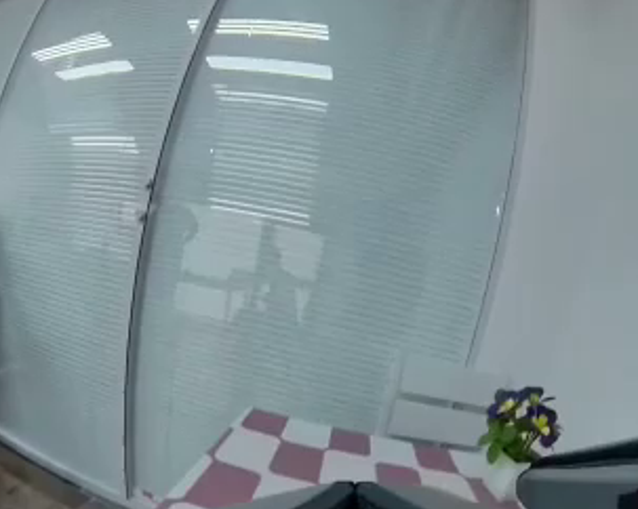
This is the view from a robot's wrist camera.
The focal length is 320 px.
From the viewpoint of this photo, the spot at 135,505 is 89.5 cm away.
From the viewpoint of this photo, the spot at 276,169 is 97.5 cm away.
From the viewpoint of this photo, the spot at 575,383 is 65.7 cm away.
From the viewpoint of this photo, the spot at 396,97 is 95.2 cm away.
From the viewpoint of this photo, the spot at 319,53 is 100.3 cm away.
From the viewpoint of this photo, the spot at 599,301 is 67.3 cm away.
